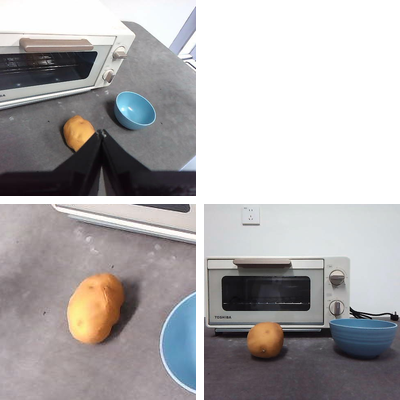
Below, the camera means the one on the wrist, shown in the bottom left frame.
Query: will need to grip the golden-brown potato at [96, 308], how wide is it
Result: Approximately 0.067 metres.
